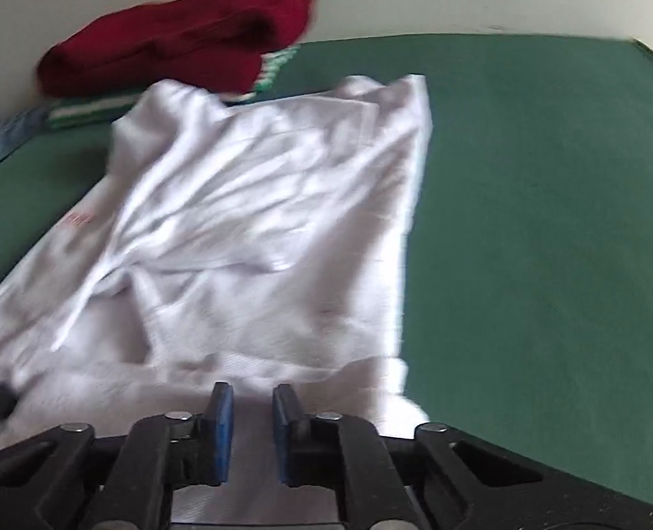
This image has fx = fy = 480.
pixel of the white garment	(269, 207)
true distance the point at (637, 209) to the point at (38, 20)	81 cm
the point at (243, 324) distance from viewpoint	19 cm
